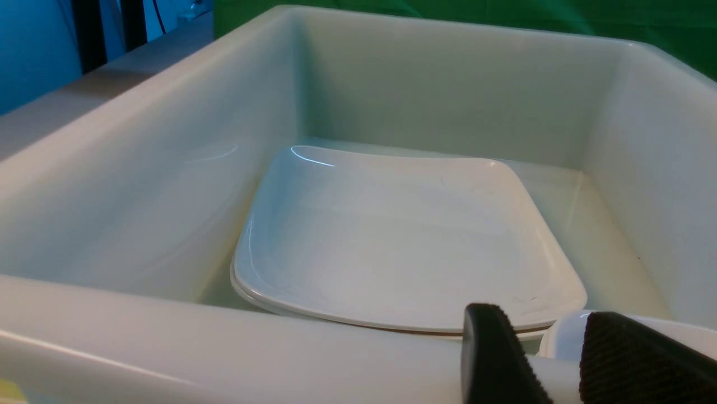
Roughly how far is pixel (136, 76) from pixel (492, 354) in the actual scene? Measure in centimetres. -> The straight-line distance between pixel (136, 76) and pixel (492, 354) is 76.5 cm.
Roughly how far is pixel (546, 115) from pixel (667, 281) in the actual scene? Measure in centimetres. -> The straight-line distance between pixel (546, 115) and pixel (667, 281) is 23.6 cm.
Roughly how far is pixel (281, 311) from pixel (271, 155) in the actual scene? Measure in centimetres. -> The straight-line distance between pixel (281, 311) and pixel (271, 155) is 21.7 cm.
